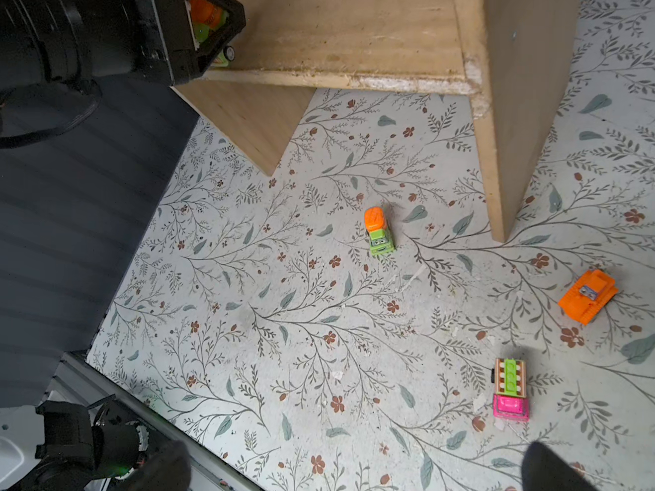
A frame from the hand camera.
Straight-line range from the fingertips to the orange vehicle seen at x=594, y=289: 28 cm.
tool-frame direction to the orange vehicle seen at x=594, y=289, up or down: Down.
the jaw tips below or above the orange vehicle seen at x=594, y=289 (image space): Below.
